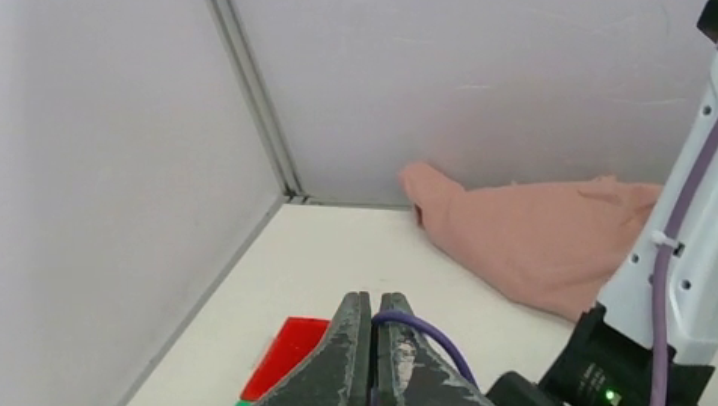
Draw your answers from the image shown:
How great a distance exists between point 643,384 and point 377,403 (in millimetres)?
322

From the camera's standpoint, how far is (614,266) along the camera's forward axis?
2.437 feet

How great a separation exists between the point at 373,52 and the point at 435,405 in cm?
89.9

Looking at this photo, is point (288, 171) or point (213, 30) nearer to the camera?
point (213, 30)

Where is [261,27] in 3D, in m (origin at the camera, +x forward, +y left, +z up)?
(1.000, 0.147, 0.265)

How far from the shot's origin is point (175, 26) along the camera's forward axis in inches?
36.64

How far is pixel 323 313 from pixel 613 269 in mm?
373

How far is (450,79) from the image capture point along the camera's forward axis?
0.924 metres

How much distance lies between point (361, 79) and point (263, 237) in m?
0.296

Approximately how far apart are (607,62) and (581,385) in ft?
1.835

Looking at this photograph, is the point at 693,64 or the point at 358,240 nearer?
the point at 693,64

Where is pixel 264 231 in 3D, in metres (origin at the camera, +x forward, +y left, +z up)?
(1.068, 0.153, -0.047)

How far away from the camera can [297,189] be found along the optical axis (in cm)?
117.0

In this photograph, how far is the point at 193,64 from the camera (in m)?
0.965

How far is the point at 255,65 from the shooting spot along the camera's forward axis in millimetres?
1047

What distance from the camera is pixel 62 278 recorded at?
0.781m

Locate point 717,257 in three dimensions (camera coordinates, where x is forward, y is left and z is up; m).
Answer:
(0.345, -0.195, -0.030)

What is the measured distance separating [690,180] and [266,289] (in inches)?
26.89

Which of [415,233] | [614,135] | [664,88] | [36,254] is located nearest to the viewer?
[36,254]

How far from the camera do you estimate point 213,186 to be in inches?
39.70

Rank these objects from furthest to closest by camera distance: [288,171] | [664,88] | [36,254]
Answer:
[288,171] > [664,88] > [36,254]

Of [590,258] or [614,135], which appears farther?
[614,135]

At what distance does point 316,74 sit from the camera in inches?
39.90
